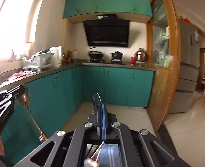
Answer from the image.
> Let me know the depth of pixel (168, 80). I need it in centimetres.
Roughly 91.4 cm
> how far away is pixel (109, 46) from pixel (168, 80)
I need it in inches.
Roughly 54.5 in
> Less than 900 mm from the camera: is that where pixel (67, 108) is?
No
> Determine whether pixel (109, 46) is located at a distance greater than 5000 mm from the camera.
No
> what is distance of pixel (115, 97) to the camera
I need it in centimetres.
Roughly 161.6 cm
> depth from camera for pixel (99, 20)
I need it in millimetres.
Roughly 1375 mm
